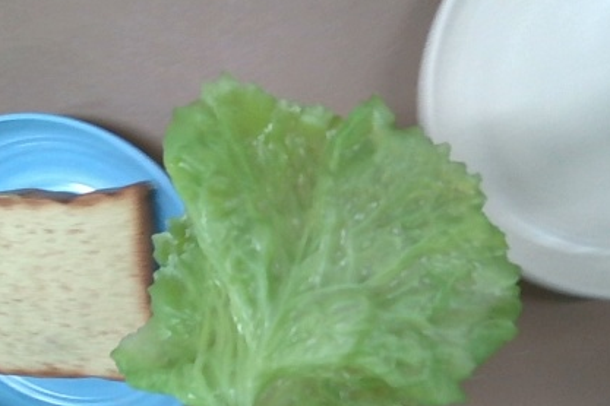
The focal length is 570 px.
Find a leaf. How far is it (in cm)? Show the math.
Position in the image: (322, 269)
Edge pixels: (160, 264), (516, 317)
Apparent size = sqrt((516 - 160)**2 + (317 - 264)**2) = 360 px
Physical size ~ 11.8 cm
Distance = focal length * physical size / apparent size = 570 * 11.8 / 360 = 18.7 cm
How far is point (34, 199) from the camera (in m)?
0.303
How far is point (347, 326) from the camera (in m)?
0.173
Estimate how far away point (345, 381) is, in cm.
17.9
